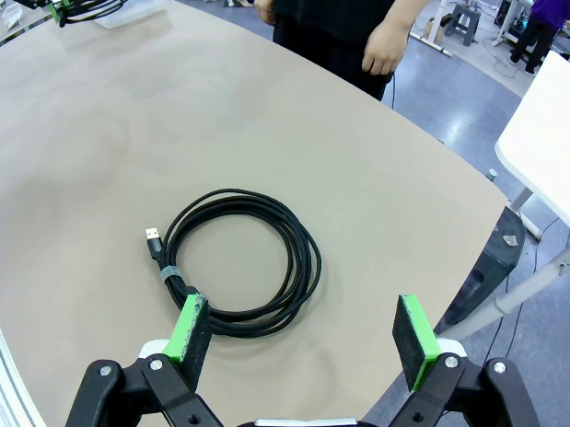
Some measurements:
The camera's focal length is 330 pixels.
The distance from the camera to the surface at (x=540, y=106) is 61.6 cm.
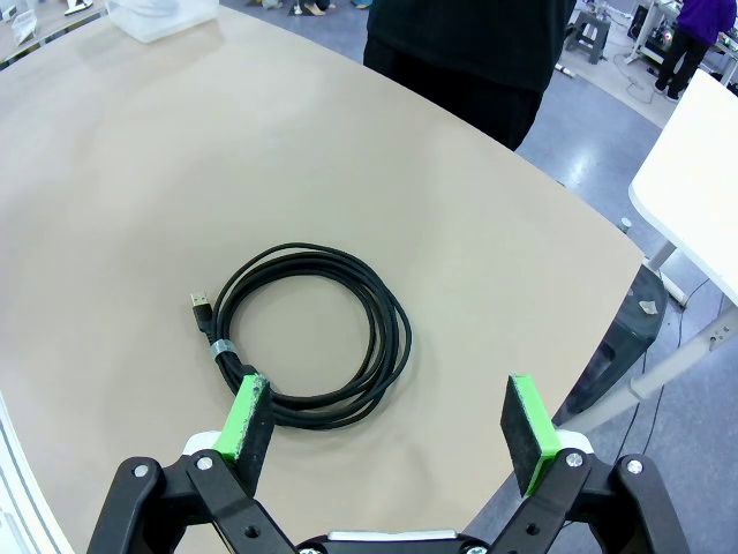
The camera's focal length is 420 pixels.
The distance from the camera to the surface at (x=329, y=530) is 24.6 cm.
